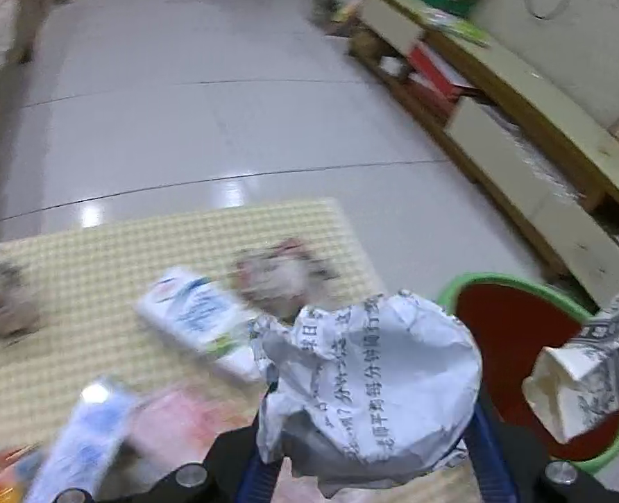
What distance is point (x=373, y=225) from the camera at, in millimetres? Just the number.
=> 1169
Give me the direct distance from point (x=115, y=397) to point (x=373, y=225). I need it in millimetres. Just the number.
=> 992
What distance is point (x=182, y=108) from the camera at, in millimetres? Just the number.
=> 1361
